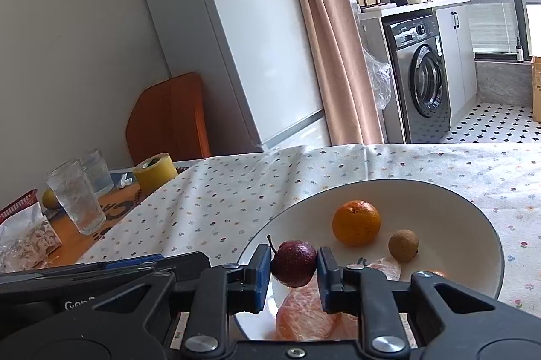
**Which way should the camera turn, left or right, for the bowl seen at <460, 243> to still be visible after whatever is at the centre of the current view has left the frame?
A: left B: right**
B

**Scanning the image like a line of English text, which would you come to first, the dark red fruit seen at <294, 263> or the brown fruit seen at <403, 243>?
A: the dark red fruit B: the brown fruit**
A

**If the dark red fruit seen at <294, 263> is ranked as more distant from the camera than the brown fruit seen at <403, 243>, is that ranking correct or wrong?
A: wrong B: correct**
A

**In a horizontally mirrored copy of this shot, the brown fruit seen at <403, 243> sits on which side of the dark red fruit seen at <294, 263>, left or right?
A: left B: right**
A

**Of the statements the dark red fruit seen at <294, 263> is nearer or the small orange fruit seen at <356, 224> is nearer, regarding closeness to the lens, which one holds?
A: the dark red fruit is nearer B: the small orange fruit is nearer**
A

